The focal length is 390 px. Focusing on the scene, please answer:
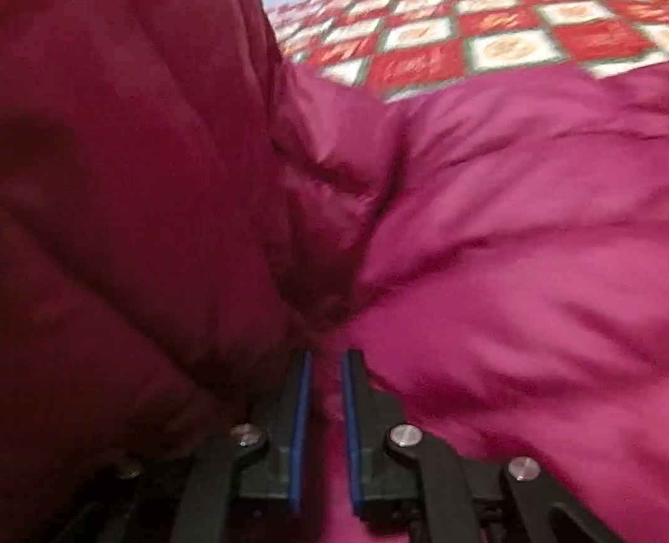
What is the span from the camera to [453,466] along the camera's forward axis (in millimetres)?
63

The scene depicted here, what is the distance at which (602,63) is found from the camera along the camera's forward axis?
0.669 feet

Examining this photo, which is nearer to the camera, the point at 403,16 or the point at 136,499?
the point at 136,499

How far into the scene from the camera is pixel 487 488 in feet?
0.202

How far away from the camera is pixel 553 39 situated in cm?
24.9

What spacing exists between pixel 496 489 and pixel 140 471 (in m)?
0.071

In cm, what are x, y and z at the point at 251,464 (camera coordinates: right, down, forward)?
(-1.6, 3.8, 6.7)

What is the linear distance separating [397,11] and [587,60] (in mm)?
327

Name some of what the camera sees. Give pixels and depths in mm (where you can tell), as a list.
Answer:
- bedspread (493, 24): 309 mm
- jacket (588, 275)

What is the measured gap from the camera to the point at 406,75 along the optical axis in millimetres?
282

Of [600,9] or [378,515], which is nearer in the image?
[378,515]

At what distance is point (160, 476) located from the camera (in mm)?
65

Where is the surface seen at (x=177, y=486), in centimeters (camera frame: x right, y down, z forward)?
(-3.1, 4.2, 6.2)

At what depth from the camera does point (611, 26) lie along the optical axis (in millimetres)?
234

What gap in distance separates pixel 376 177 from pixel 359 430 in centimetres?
9.9

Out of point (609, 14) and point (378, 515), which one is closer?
point (378, 515)

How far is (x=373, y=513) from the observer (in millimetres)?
63

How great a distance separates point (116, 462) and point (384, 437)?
59 millimetres
